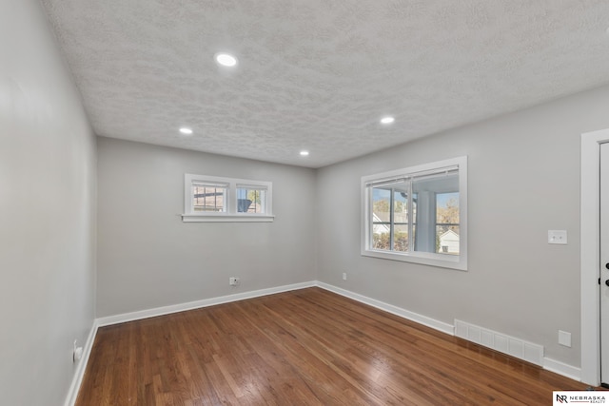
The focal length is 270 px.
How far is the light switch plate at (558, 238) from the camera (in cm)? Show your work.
Opposite edges: (547, 237), (567, 237)
Actual span: about 17.9 cm
Span in pixels = 567 - 547 = 20 px
Distance from the camera = focal length * actual span / span in pixels = 270 * 17.9 / 20 = 241.7 cm
